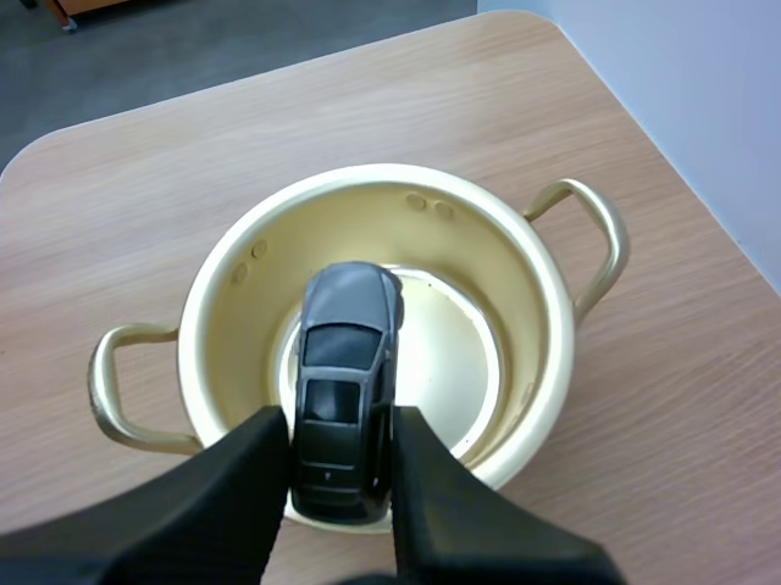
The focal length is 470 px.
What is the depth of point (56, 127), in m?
1.447
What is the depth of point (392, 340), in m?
0.114
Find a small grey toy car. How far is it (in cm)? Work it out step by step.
Position in the image: (345, 378)
Edges: (336, 521), (354, 262)
Size in the image = sqrt((354 - 336)**2 + (521 - 262)**2) = 260 px
Real size ~ 6.3 cm
Depth = focal length * real size / size in the image = 470 * 6.3 / 260 = 11.4 cm
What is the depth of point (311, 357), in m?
0.112
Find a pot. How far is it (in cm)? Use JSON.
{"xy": [536, 328], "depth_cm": 20.1}
